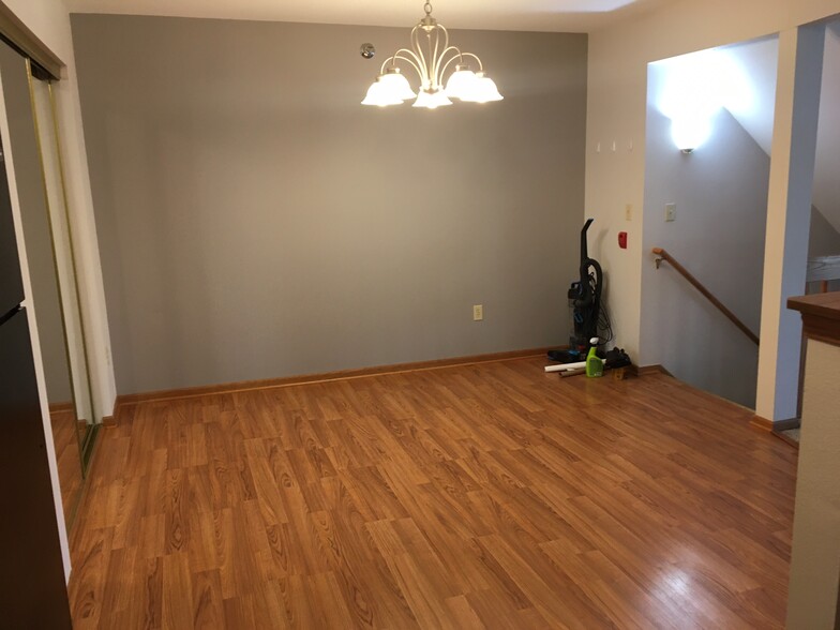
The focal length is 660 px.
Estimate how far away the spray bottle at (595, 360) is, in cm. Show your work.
Endpoints: (594, 337), (594, 377)
Real span ≈ 29.3 cm
Apparent span = 377 − 337 = 40 px
Depth = focal length × real span ÷ apparent span = 660 × 29.3 ÷ 40 = 483.4 cm
